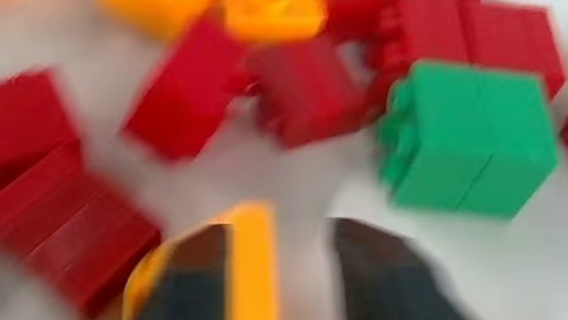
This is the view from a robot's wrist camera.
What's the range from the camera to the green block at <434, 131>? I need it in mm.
I'd estimate 166 millimetres.
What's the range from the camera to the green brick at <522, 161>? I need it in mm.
I'd estimate 166 millimetres.
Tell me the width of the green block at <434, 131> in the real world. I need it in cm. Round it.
Looks like 3 centimetres.
